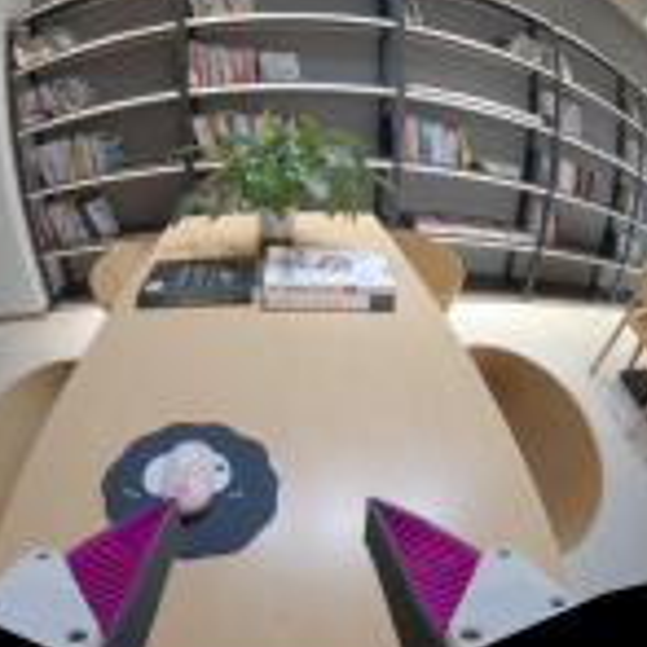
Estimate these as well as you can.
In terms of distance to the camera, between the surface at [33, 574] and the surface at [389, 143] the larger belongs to the surface at [389, 143].
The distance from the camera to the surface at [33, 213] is 6 feet.
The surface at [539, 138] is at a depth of 7 feet.
